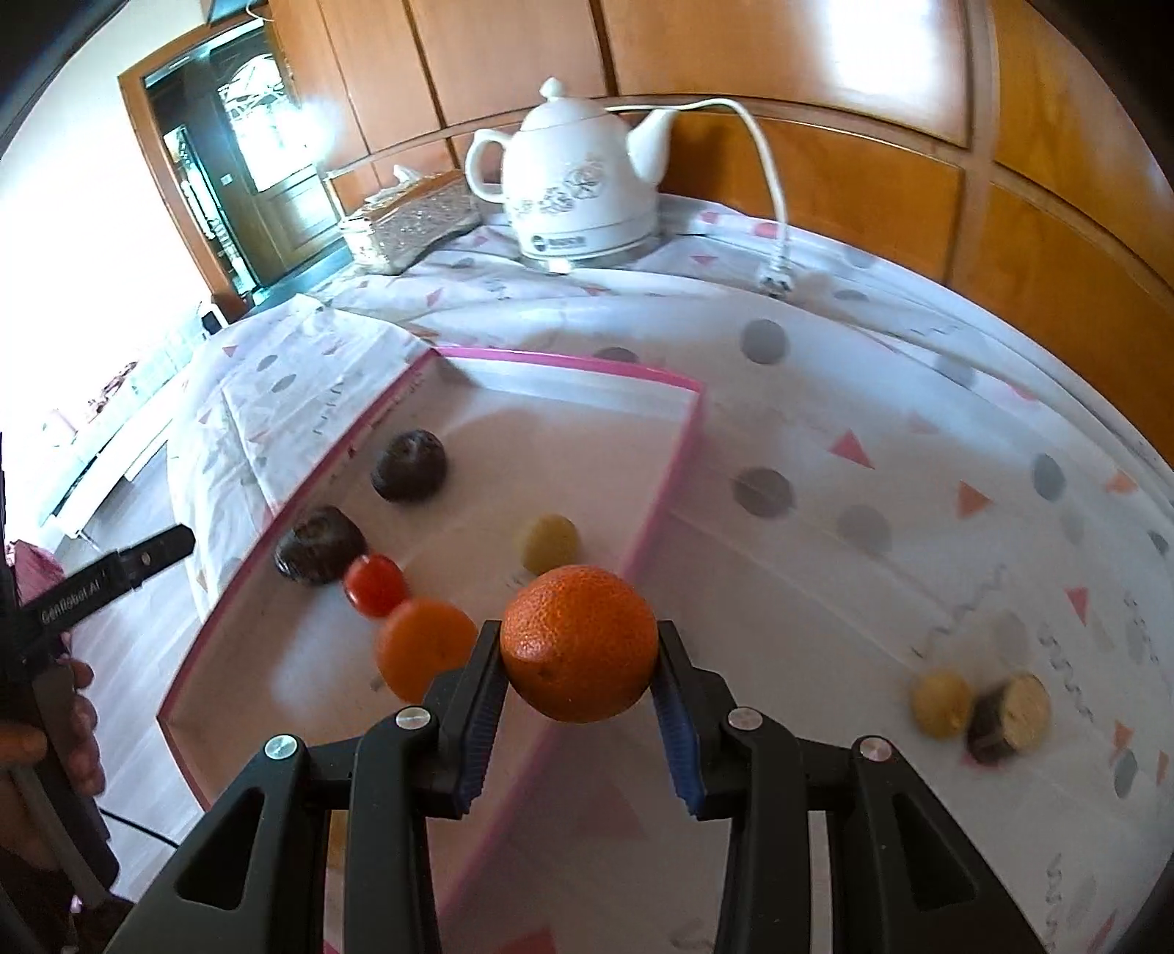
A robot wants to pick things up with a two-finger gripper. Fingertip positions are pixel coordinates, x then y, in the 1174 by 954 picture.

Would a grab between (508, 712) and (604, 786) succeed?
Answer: Yes

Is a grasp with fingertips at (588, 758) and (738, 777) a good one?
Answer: No

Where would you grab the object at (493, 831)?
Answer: [[484, 788], [544, 829]]

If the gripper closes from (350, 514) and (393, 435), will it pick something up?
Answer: No

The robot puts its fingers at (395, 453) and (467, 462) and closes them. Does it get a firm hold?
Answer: Yes

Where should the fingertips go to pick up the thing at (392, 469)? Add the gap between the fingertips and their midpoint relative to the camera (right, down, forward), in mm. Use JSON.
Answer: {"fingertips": [[366, 511], [464, 445]], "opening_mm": 65, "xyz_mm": [-87, -18, 232]}

